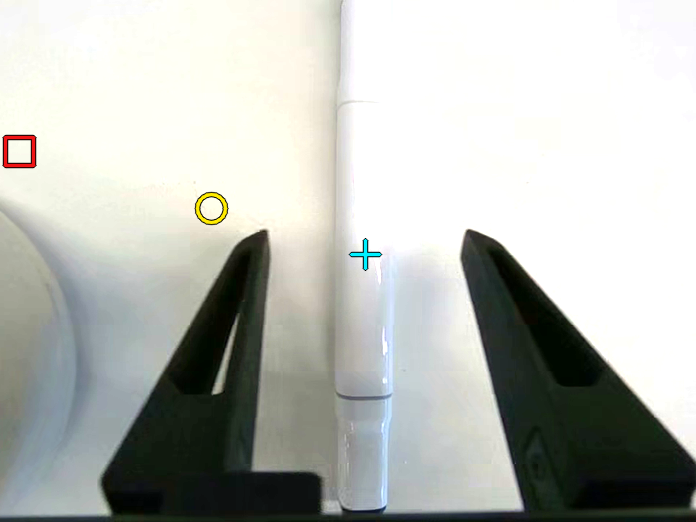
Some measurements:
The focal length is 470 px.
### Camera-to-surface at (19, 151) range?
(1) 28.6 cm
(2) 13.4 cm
2

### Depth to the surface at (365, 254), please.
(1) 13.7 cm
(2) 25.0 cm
1

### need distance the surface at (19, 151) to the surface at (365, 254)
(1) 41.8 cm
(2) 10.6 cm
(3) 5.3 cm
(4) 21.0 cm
2

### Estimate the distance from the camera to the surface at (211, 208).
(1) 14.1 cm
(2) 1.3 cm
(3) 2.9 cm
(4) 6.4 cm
1

